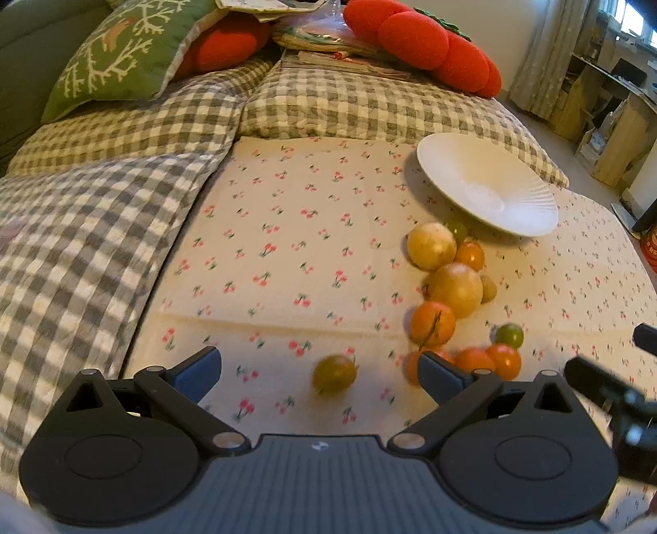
1. From where this photo was taken, how far away is pixel (388, 408) (cm)? Leave out the unit.
21.5
2. Check if pixel (121, 171) is closer to camera than pixel (306, 35). Answer yes or no.
Yes.
3. Distance of pixel (151, 288) from the lens (cm)? Leave out the unit.
24.9
4. does the camera sit more than 20cm from pixel (255, 280)
Answer yes or no.
Yes.
5. Am I right that pixel (524, 132) is closer to the camera than pixel (146, 146), or not? Answer yes or no.
No.
6. I need the actual distance from pixel (306, 35) to pixel (524, 132), not the on-screen one. I need it in cm. Leave out the unit.
47.4
